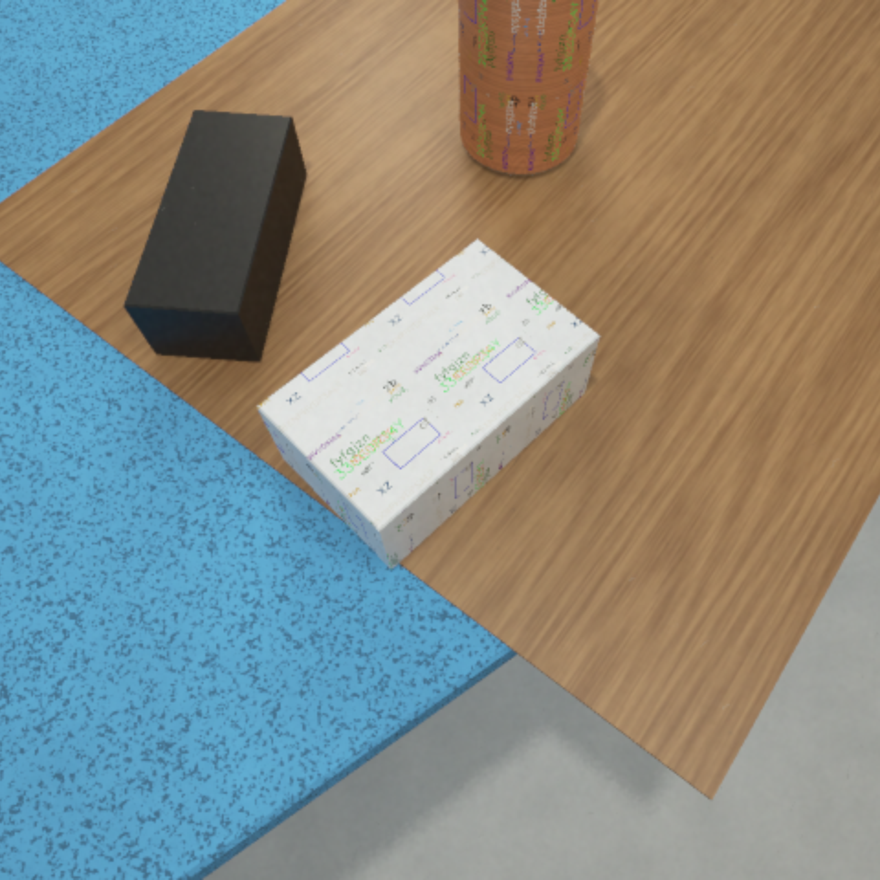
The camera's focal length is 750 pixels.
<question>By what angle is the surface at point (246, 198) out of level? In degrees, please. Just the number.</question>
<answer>0</answer>
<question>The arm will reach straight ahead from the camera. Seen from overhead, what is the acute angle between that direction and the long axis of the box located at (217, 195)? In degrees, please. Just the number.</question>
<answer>10</answer>
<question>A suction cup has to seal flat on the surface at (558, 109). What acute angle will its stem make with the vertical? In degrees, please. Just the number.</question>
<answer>90</answer>
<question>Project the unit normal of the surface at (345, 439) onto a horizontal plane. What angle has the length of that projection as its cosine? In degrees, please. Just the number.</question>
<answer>90</answer>
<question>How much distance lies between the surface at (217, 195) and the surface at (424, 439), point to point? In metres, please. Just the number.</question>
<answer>0.166</answer>
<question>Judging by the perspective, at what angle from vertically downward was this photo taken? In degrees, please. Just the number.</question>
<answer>27</answer>
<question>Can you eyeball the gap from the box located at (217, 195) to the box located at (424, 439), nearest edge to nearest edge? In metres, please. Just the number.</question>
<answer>0.047</answer>
